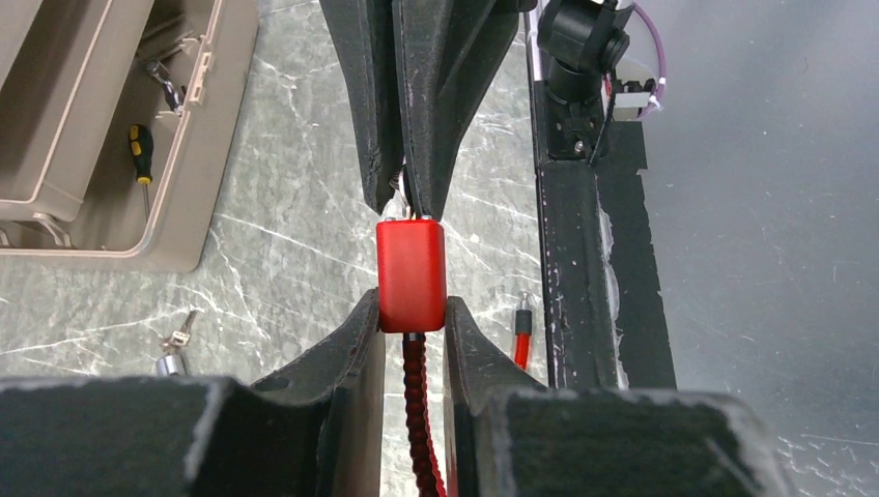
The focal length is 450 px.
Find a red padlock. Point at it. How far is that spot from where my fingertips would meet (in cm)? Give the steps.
Where the fingertips would meet: at (420, 304), depth ≈ 14.9 cm
Red padlock: at (410, 238), depth ≈ 12.0 cm
Ahead = object depth − fingertip depth = 12.0 − 14.9 = -2.9 cm
Right of the fingertips ≈ -0.1 cm
Down from the fingertips ≈ -2.1 cm
Straight-line distance = √(ahead² + right² + down²) = √((-2.9)² + (-0.1)² + (-2.1)²) = 3.6 cm
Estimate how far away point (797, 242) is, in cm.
47.4
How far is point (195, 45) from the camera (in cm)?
63.1
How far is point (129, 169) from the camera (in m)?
0.578
